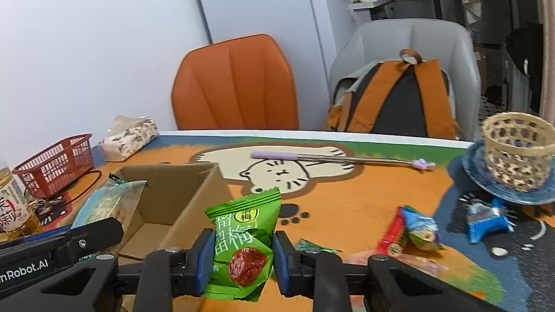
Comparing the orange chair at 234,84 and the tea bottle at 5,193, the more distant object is the orange chair.
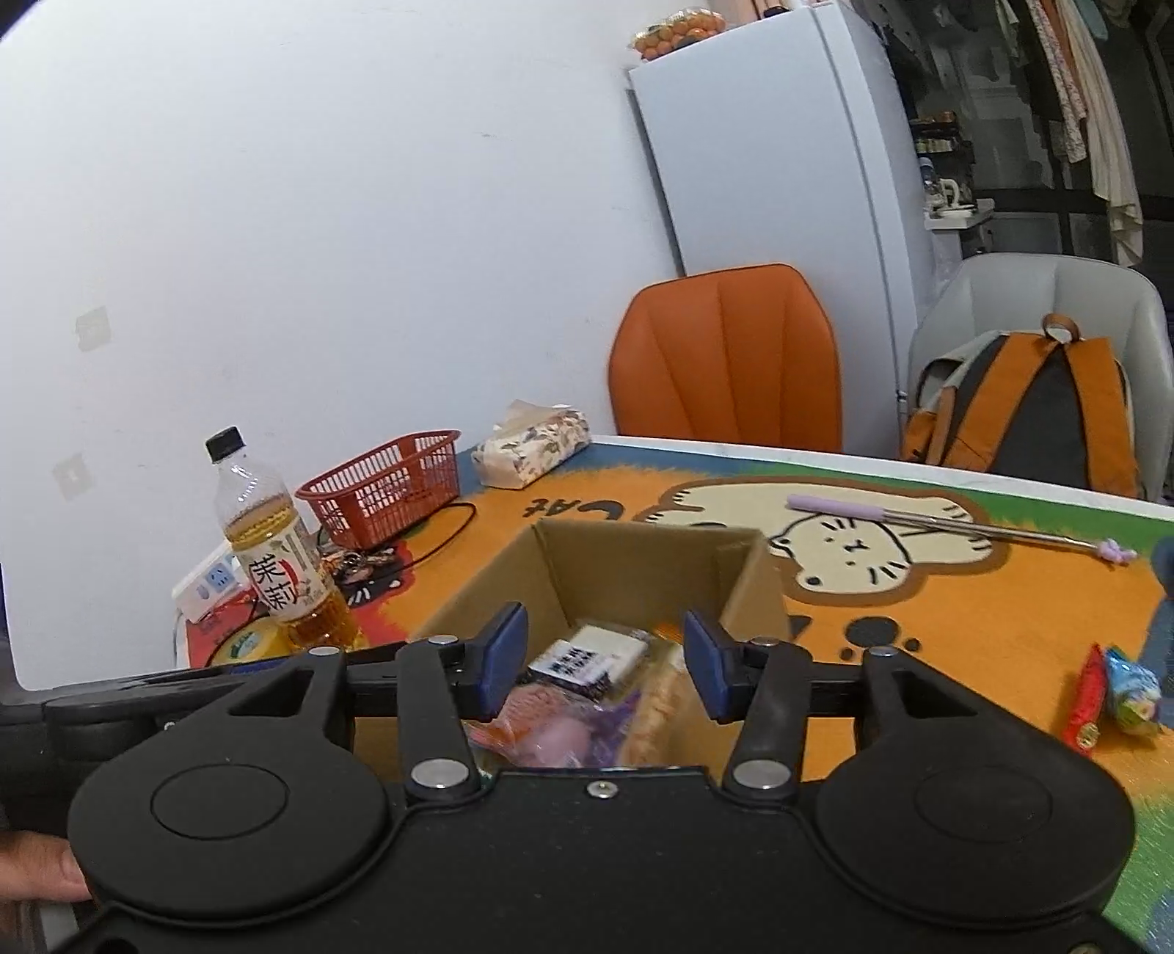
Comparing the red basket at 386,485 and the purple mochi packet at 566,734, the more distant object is the red basket.
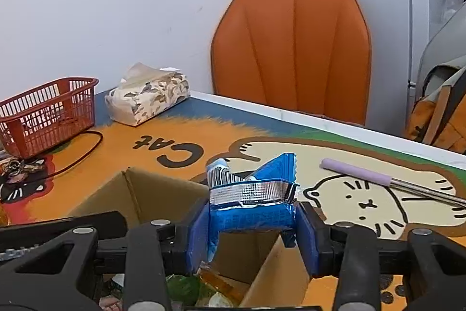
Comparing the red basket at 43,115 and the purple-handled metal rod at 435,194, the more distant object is the red basket.
